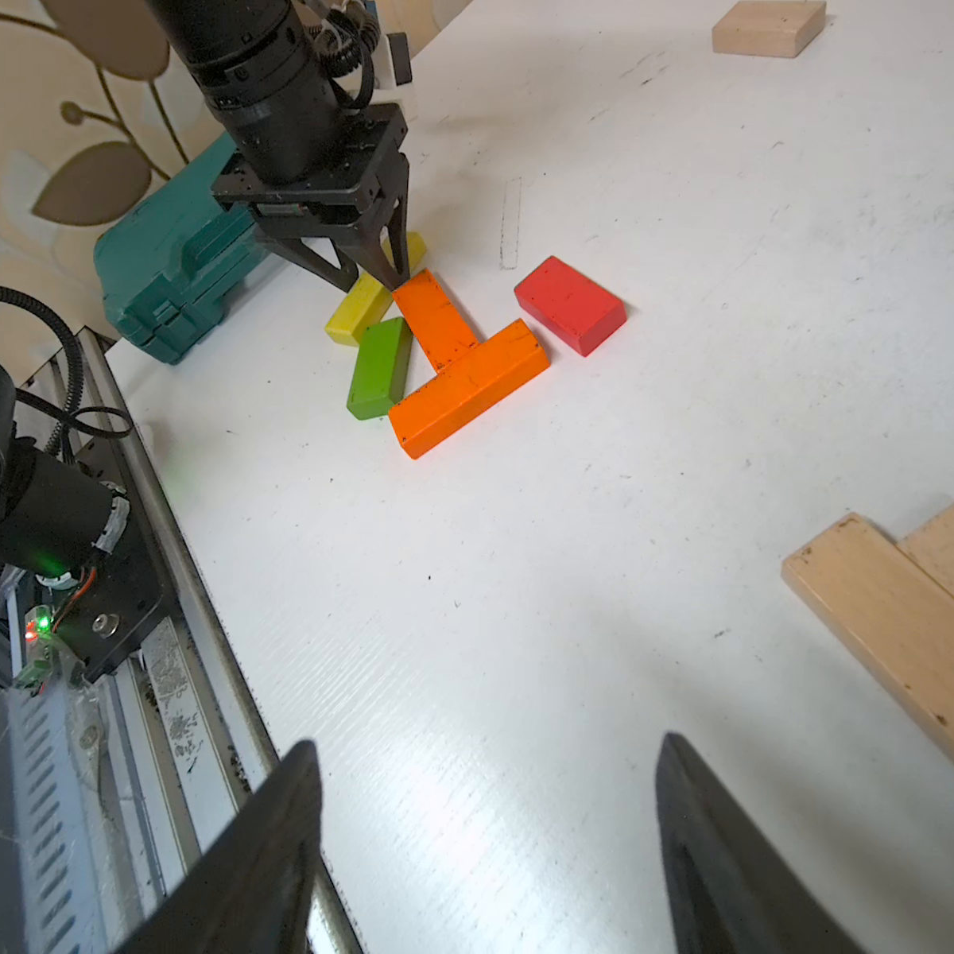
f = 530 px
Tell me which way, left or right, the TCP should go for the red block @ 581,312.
Right
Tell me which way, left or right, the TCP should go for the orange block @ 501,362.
Right
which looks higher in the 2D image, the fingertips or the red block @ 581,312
The red block @ 581,312
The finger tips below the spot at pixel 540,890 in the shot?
No
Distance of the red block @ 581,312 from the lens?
11 inches
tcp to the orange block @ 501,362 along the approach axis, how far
8 inches
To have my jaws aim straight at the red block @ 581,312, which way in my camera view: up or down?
Up
